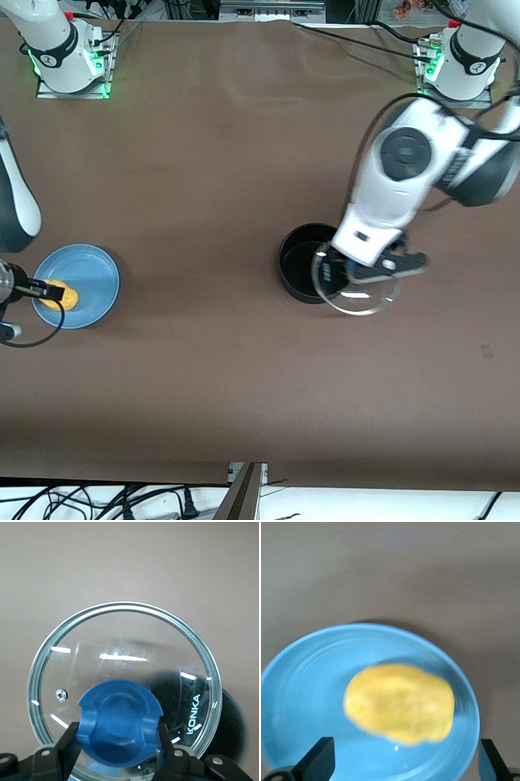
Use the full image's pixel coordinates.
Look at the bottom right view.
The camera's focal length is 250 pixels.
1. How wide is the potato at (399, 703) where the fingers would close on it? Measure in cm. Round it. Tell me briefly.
Width-wise, the potato at (399, 703) comes in at 6 centimetres.
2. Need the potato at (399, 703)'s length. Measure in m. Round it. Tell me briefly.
Physically, the potato at (399, 703) is about 0.09 metres in length.
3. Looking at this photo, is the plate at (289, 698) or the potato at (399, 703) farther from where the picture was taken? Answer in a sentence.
Between the plate at (289, 698) and the potato at (399, 703), the object deeper in the scene is the plate.
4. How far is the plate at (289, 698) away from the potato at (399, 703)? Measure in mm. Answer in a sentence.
The actual distance between the plate at (289, 698) and the potato at (399, 703) is close to 109 millimetres.
